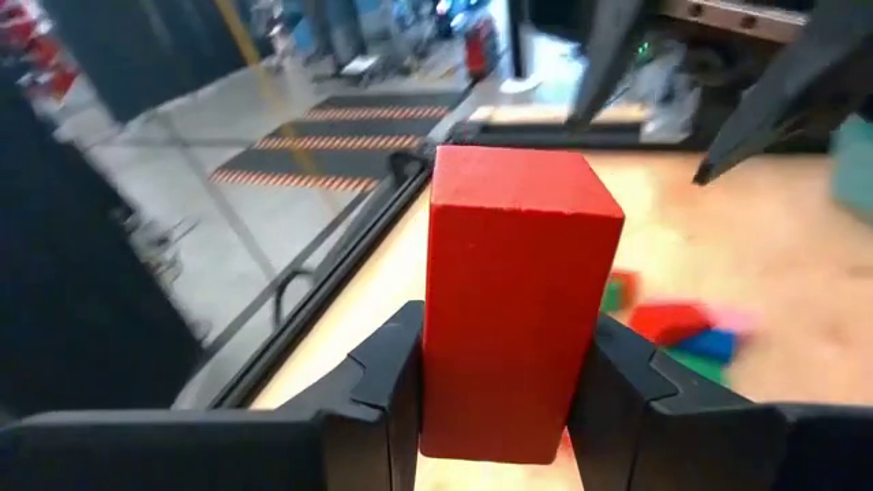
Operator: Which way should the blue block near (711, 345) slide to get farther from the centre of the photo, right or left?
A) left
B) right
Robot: B
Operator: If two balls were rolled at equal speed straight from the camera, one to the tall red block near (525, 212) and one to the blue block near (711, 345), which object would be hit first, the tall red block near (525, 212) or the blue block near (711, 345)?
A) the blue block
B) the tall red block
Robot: B
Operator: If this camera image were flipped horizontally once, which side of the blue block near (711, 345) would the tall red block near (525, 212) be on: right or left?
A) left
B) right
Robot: B
